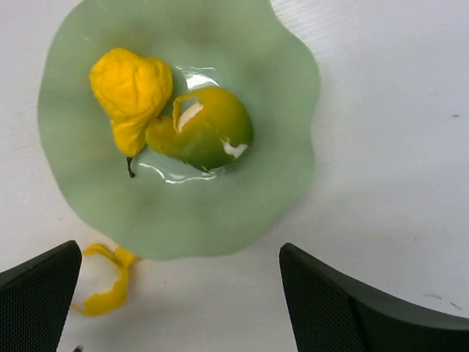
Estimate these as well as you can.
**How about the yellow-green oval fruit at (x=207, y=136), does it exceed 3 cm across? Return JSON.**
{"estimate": true}

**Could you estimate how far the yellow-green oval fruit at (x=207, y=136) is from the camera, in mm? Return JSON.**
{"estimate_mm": 256}

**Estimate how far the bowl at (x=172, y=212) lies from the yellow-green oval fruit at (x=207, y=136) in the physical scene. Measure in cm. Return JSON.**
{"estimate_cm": 8.8}

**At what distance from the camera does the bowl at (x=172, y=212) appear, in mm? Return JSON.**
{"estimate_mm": 316}

